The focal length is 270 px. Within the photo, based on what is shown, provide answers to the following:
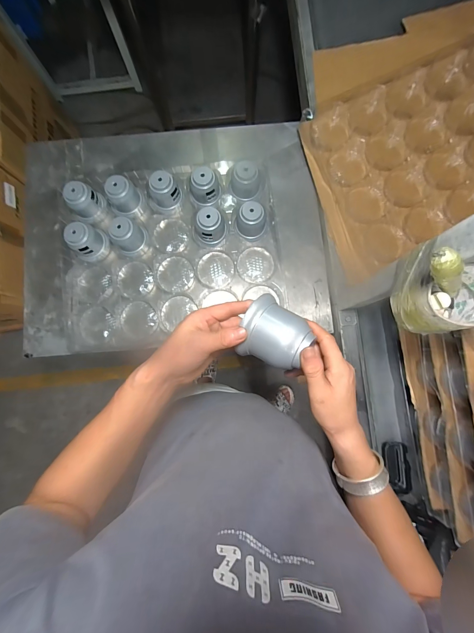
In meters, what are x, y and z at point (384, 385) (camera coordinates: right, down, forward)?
(0.360, 0.168, 0.669)

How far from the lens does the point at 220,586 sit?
181mm

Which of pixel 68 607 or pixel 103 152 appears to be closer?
pixel 68 607

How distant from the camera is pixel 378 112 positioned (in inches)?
29.00

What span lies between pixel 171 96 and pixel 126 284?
54.56 inches

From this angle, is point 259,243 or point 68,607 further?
point 259,243

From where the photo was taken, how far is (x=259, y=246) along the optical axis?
2.444 feet

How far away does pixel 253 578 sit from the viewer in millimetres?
193

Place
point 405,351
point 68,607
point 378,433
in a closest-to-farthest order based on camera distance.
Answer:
point 68,607 → point 405,351 → point 378,433

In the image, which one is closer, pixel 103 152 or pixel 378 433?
pixel 378 433

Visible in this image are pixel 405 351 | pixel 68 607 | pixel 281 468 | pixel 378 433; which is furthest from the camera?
pixel 378 433

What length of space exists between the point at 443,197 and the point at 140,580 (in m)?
0.892

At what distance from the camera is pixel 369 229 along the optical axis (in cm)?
68.1

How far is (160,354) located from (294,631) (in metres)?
0.251

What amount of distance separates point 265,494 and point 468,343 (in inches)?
14.80

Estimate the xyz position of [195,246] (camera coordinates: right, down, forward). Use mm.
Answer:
(-110, -186, 731)

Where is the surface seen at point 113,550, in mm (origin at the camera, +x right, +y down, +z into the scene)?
(-94, 177, 208)

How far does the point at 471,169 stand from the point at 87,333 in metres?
1.071

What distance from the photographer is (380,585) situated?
223mm

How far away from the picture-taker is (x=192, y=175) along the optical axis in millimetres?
676

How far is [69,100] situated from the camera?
5.505 feet

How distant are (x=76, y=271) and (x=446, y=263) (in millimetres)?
789

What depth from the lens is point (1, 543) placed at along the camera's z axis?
24.0 cm
